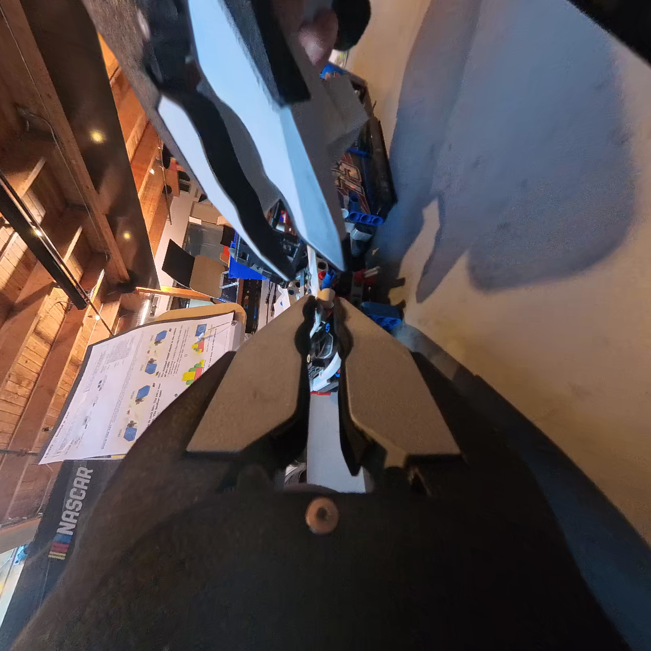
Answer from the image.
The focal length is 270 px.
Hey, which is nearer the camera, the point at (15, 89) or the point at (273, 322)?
the point at (273, 322)

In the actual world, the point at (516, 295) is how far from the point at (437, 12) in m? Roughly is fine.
around 0.18 m

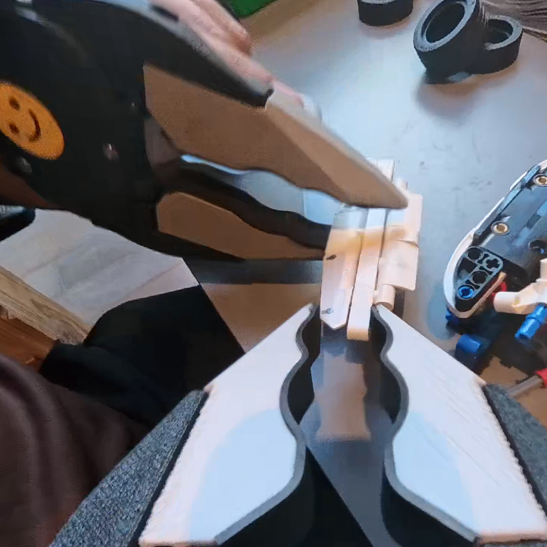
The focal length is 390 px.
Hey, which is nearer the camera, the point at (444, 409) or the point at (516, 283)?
the point at (444, 409)

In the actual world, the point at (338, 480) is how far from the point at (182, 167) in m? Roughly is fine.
around 0.15 m

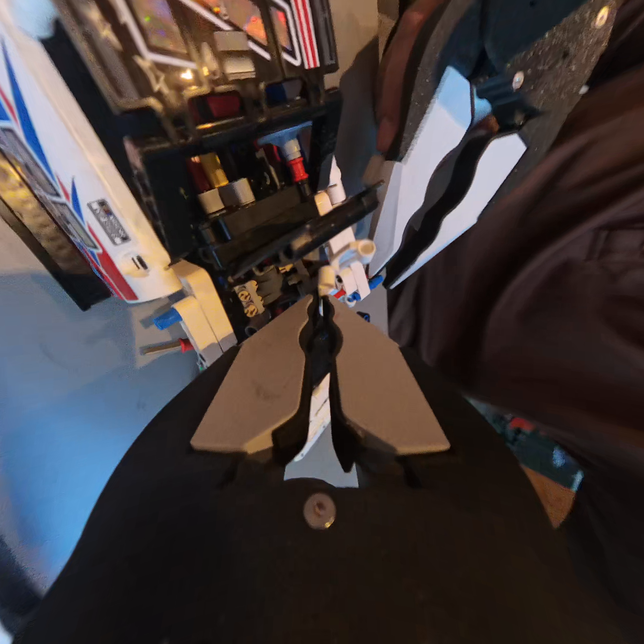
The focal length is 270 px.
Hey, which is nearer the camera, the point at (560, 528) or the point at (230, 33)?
the point at (230, 33)

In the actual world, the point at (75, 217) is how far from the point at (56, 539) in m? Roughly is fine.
around 0.15 m

